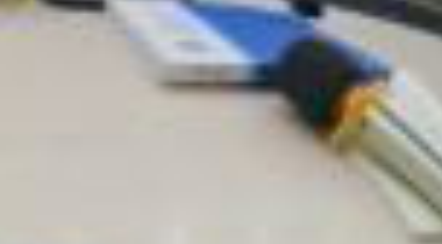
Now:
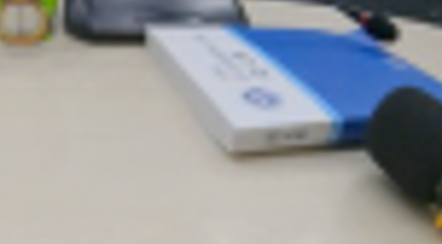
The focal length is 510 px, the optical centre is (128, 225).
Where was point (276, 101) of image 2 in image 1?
[204, 49]
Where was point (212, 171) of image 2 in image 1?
[148, 101]
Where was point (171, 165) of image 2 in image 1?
[116, 89]
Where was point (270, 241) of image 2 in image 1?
[189, 139]
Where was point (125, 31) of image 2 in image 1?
out of view
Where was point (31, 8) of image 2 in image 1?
out of view
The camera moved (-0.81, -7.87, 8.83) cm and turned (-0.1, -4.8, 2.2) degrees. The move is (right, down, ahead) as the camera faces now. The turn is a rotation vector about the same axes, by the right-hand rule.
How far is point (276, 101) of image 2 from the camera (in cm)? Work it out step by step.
Match in image 1: (204, 49)
Lens distortion: too large to triangulate
Estimated depth ~ 37.3 cm
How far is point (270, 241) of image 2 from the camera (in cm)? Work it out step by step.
Match in image 1: (189, 139)
Lens distortion: small
Corrected for the turn = (189, 139) rotated by (0.1, 4.8, -2.2) degrees = (229, 134)
Disparity in y = 134 - 241 = -107 px
Pixels from centre = 134 - 225 = -91 px
Depth = (focal length * move down - pixels from centre * move ahead) / disparity = (510 * (-7.87) - (-91) * 8.83) / (-107) = (-4013.7 - (-803.53)) / (-107) = -3210.17 / (-107) = 30.0 cm
